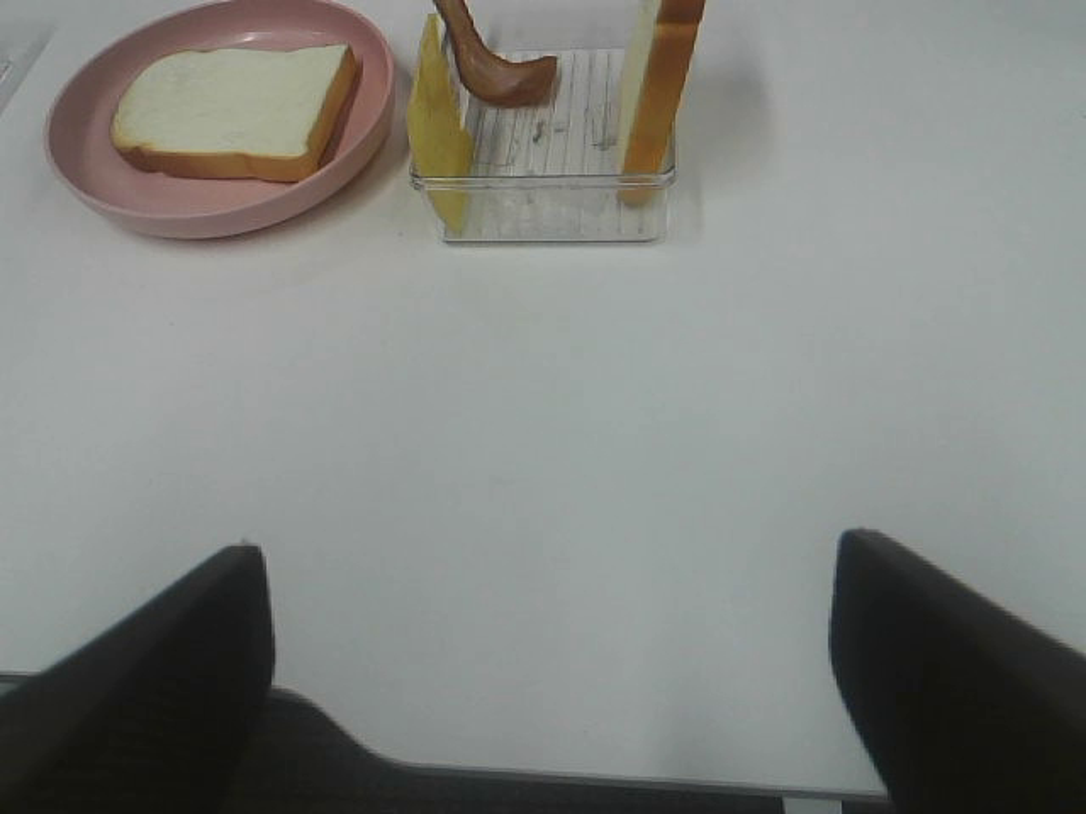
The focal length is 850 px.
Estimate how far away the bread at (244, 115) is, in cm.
48.3
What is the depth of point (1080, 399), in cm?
37.0
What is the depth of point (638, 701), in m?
0.31
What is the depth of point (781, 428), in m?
0.37
